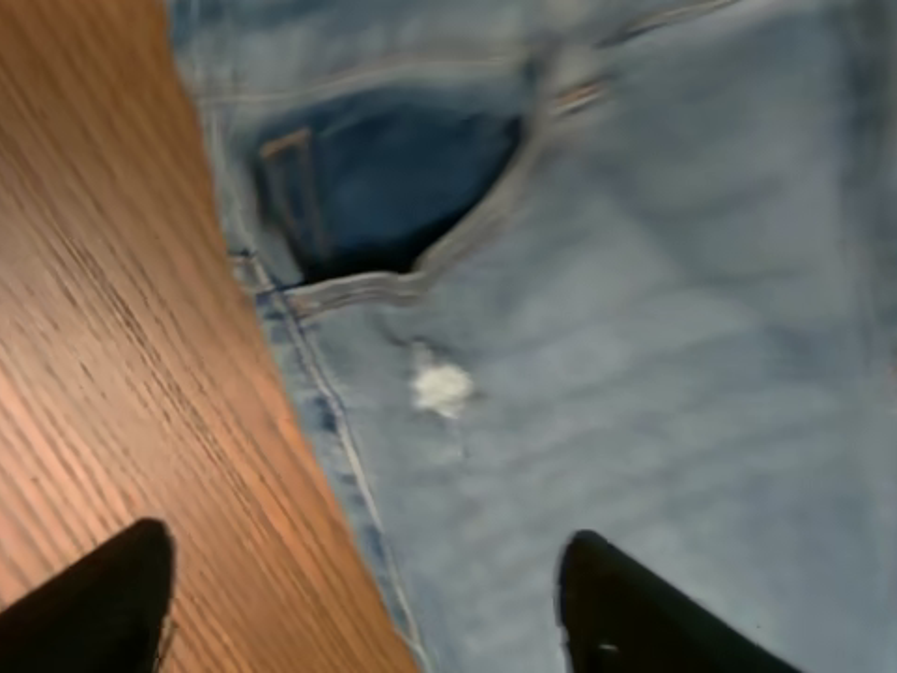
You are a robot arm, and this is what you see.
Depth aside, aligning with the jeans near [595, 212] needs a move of 0.074 metres to the right and 0.022 metres up.
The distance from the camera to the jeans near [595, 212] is 0.198 metres.
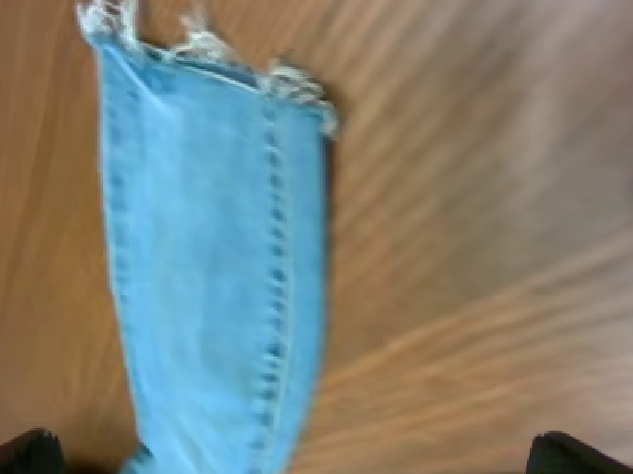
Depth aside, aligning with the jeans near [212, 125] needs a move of 0.038 metres to the left and 0.040 metres up.
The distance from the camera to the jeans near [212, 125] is 0.221 metres.
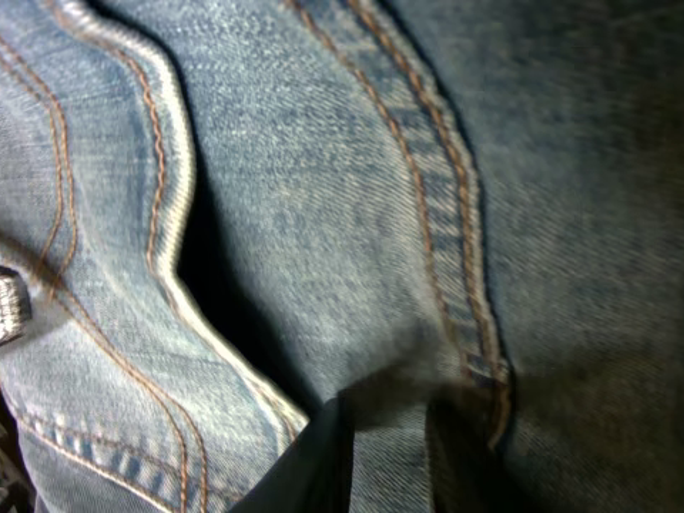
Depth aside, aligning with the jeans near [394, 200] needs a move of 0.001 metres to the right and 0.047 metres up.
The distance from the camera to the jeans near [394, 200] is 0.078 metres.
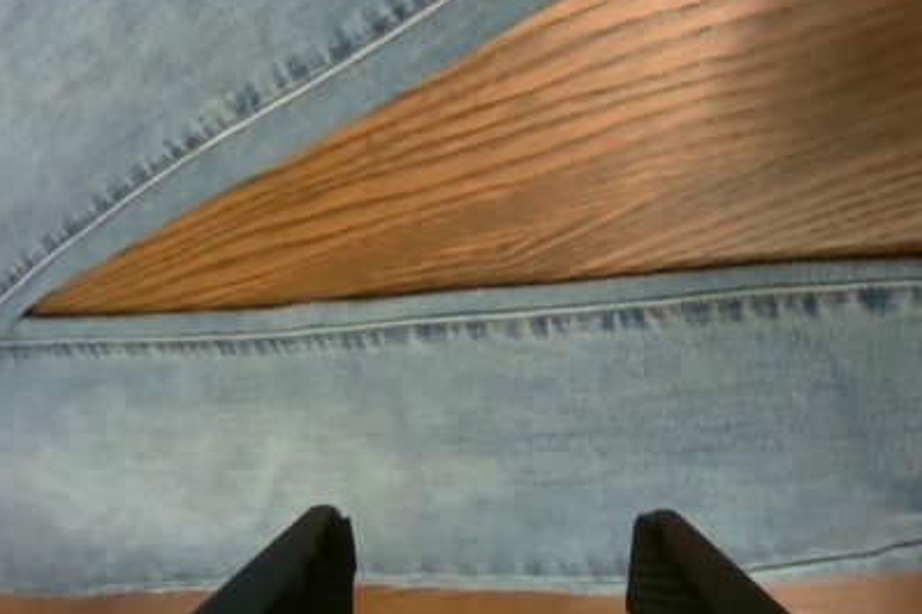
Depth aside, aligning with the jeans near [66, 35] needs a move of 0.183 metres to the left and 0.031 metres up.
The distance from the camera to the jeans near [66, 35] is 0.320 metres.
